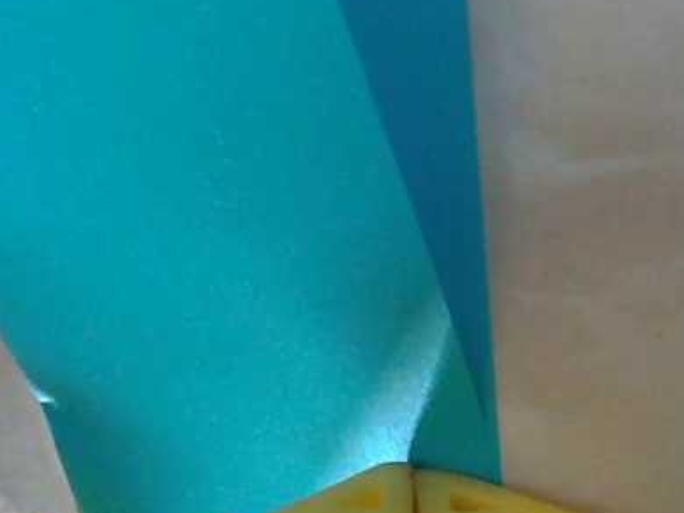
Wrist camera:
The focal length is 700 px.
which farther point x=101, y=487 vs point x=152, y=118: point x=101, y=487
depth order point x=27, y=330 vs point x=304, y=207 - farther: point x=27, y=330
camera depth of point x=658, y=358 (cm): 6.4
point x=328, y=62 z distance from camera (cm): 7.5
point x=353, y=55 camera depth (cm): 7.3
